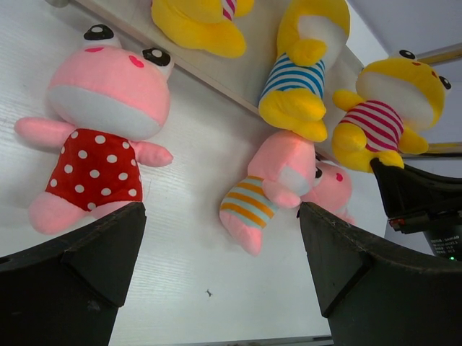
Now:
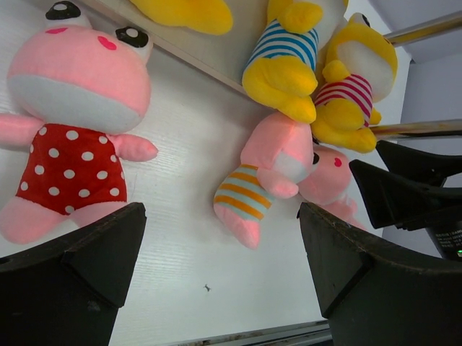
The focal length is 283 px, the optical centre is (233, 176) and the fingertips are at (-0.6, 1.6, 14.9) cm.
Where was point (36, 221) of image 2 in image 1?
[61, 214]
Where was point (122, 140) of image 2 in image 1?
[142, 147]
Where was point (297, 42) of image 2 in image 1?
[305, 74]
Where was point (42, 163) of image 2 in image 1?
[72, 163]
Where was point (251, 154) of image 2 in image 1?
[258, 167]
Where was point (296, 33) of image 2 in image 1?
[304, 66]
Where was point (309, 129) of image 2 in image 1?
[312, 147]
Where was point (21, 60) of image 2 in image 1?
[62, 73]
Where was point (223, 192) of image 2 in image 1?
[229, 200]
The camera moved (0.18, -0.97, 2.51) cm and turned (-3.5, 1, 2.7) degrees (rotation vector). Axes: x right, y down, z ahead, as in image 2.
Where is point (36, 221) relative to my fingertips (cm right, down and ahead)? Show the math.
Match in image 1: (61, 214)
Lens distortion: small
With the camera's turn undone = (61, 214) rotated by (3.5, -1, -2.7) degrees = (57, 205)
Shift in x = 57 - 36 = 21 px
Pixels from centre = 57 - 233 = -176 px
Depth = (focal length * move right - pixels from centre * move ahead) / shift = (283 * 0.18 - (-176) * 2.51) / 21 = (50.94 - (-441.76)) / 21 = 492.7 / 21 = 23.5 cm
Right of the camera ~ -16.6 cm
Down from the camera ~ 3.7 cm
From the fingertips = (right, down, depth) - fingertips = (-16.6, 3.7, 23.5) - (-0.6, 1.6, 14.9) = (-16.0, 2.1, 8.6) cm
Would the fingertips close on that exact spot? no
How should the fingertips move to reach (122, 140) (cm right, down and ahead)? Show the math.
Match in image 1: (142, 147)
Lens distortion: small
With the camera's turn undone = (142, 147) rotated by (3.5, -1, -2.7) degrees = (134, 134)
Shift in x = 134 - 122 = 12 px
Pixels from centre = 134 - 233 = -99 px
Depth = (focal length * move right - pixels from centre * move ahead) / shift = (283 * 0.18 - (-99) * 2.51) / 12 = (50.94 - (-248.49)) / 12 = 299.43 / 12 = 25.0 cm
Right of the camera = (x - centre x) * depth / focal length = (122 - 233) * 25.0 / 283 = -9.8 cm
Down from the camera = (y - centre y) * depth / focal length = (140 - 176) * 25.0 / 283 = -3.2 cm
From the fingertips = (right, down, depth) - fingertips = (-9.8, -3.2, 25.0) - (-0.6, 1.6, 14.9) = (-9.2, -4.8, 10.1) cm
Would the fingertips close on that exact spot? no
